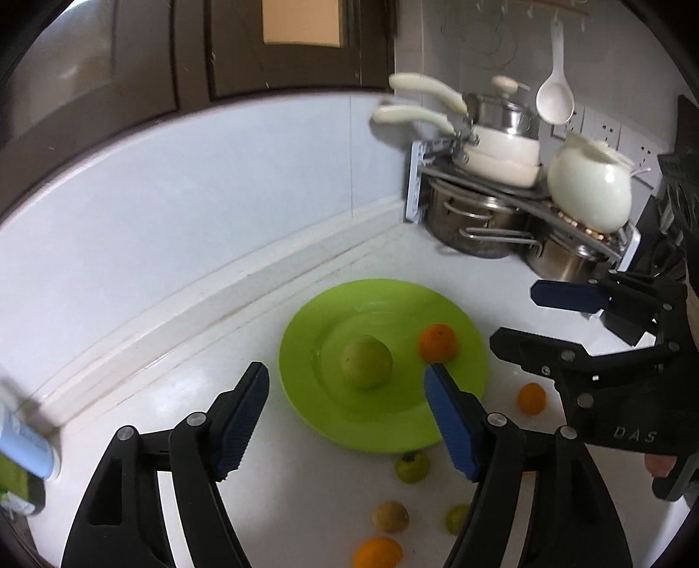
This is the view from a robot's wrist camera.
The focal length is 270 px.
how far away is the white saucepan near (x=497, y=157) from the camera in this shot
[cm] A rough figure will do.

About 33 cm.

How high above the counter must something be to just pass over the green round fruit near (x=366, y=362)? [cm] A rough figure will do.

About 5 cm.

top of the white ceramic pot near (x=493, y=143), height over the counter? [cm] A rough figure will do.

About 22 cm.

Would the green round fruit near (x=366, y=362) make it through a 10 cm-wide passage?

Yes.

